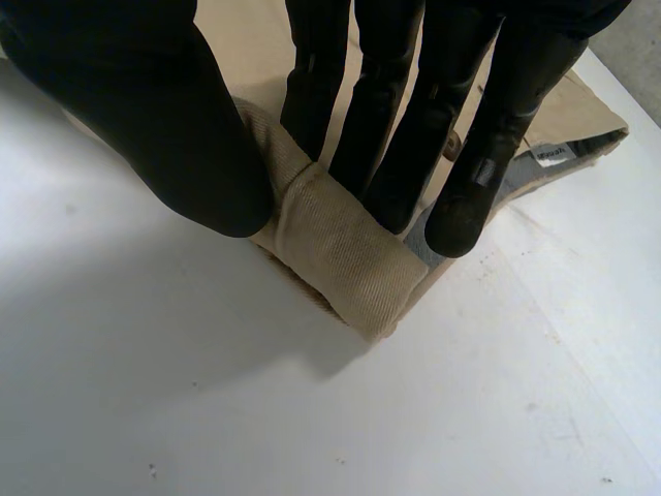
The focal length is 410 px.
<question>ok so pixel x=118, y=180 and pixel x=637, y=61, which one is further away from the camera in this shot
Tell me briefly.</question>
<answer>Probably pixel x=637, y=61.</answer>
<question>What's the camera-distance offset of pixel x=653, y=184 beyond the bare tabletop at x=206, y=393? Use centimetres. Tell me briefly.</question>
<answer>29.5 cm, approximately.</answer>
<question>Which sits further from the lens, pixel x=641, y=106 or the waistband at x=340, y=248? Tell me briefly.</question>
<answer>Pixel x=641, y=106 lies farther out.</answer>
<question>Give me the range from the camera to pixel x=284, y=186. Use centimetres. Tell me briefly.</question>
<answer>The depth is 11.0 cm.</answer>
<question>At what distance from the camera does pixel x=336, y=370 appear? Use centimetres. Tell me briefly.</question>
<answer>13.4 cm, roughly.</answer>
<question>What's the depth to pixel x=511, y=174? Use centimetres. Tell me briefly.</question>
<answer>About 25.7 cm from the camera.</answer>
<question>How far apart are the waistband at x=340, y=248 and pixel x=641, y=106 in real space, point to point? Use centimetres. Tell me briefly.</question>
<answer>That's roughly 67.6 cm.</answer>
